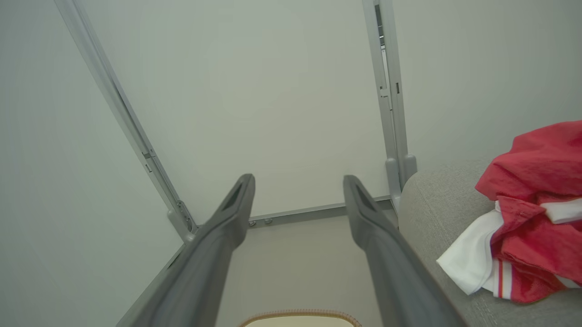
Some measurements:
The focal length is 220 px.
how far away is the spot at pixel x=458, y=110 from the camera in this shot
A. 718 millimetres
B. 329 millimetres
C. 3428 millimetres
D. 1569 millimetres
A

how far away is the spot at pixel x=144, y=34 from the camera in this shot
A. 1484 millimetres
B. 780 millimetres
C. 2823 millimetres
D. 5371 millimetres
B

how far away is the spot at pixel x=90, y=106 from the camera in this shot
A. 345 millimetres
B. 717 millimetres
B

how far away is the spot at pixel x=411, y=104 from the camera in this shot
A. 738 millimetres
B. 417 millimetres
A

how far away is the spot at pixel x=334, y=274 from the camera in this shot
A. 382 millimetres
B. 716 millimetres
B

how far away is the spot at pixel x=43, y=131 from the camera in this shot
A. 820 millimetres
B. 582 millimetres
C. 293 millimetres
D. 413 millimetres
B

